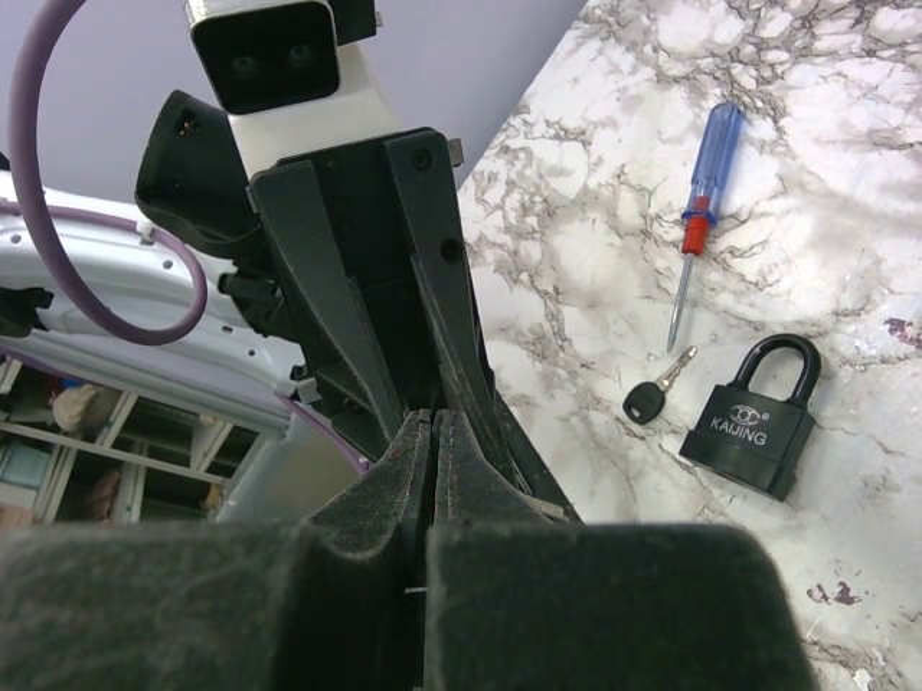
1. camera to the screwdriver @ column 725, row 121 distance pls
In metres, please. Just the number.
0.401
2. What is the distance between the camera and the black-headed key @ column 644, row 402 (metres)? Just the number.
0.378
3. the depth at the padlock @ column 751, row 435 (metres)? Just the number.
0.295
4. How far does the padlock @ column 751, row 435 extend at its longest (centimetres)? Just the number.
8.8
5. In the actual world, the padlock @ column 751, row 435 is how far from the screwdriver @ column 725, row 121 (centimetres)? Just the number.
23.7
